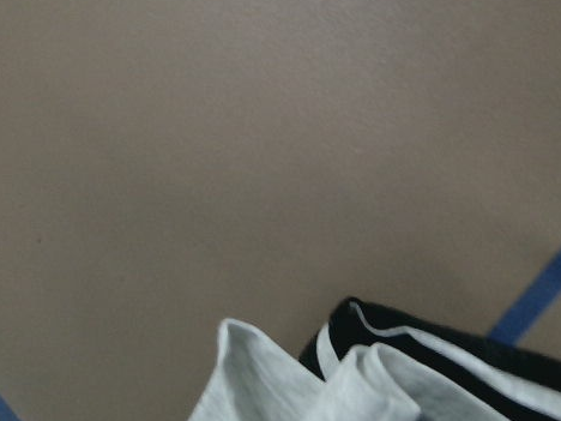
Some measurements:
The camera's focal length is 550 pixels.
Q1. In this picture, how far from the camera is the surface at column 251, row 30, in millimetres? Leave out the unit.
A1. 252

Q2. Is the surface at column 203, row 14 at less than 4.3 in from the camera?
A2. no

